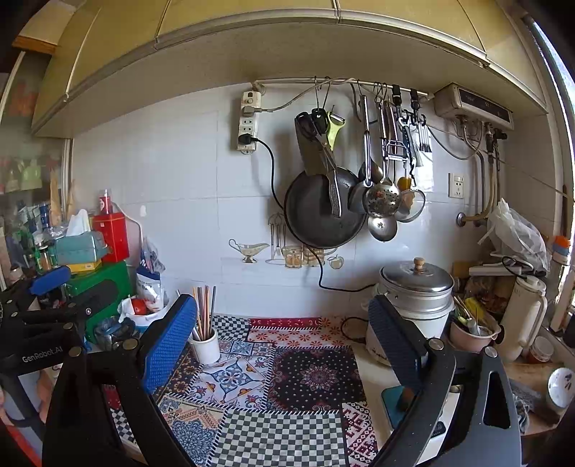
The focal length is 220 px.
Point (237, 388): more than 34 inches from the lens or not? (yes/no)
No.

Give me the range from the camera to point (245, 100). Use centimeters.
57.0

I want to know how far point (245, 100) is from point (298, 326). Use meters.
0.766

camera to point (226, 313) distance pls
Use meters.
0.775

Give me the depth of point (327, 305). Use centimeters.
73.1

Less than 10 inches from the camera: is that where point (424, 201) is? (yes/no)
No.

